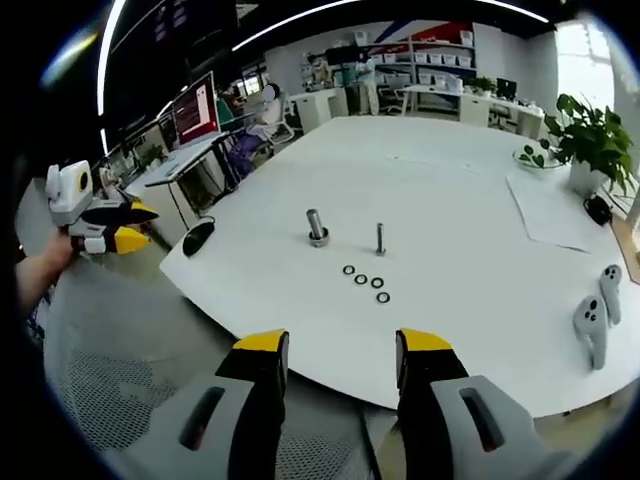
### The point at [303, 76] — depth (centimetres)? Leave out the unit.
411.3

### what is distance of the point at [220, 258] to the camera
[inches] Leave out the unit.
15.9

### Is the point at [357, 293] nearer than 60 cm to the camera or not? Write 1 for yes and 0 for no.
1

